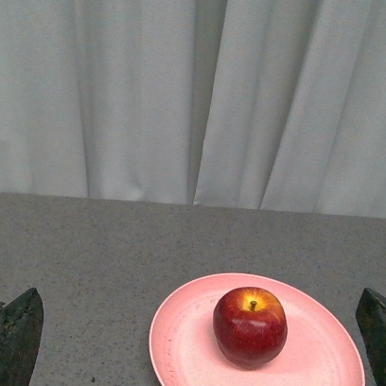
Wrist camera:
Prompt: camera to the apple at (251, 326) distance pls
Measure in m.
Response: 0.372 m

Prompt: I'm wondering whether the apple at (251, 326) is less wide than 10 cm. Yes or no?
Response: Yes

